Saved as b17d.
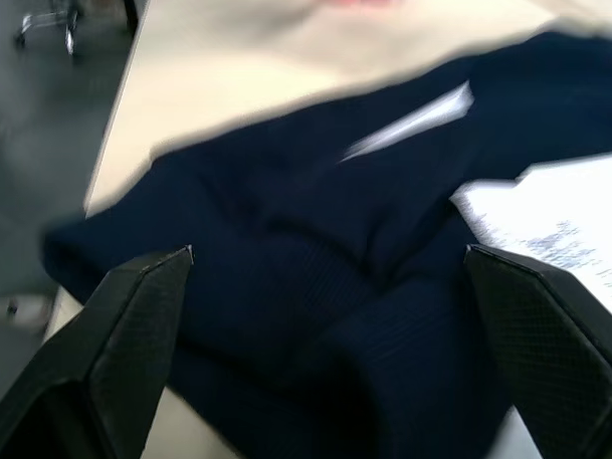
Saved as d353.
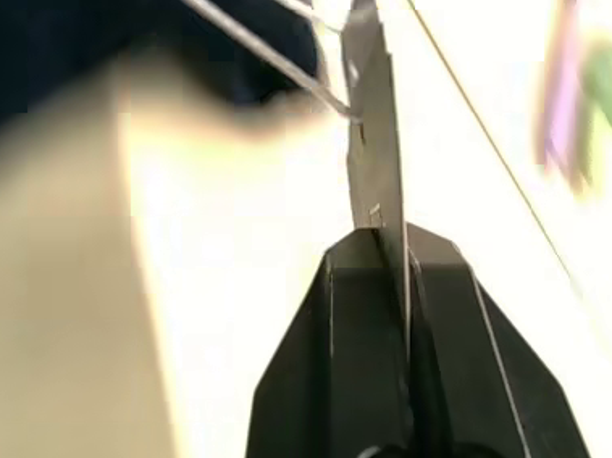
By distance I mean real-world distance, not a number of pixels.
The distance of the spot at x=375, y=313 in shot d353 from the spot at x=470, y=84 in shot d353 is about 23.0 cm.
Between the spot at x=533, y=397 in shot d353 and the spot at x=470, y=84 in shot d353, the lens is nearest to the spot at x=533, y=397 in shot d353.
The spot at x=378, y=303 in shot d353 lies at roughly 7.2 cm from the camera.
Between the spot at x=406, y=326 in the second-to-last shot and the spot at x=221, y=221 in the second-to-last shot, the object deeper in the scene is the spot at x=221, y=221 in the second-to-last shot.
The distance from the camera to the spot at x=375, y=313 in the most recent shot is 7.1 cm.
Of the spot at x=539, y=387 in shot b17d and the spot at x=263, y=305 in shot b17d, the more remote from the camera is the spot at x=263, y=305 in shot b17d.
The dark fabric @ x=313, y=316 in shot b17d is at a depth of 9.8 cm.
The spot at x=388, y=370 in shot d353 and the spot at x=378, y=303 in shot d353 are 0.9 cm apart.
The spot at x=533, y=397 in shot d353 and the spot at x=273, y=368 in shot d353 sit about 2.6 cm from each other.
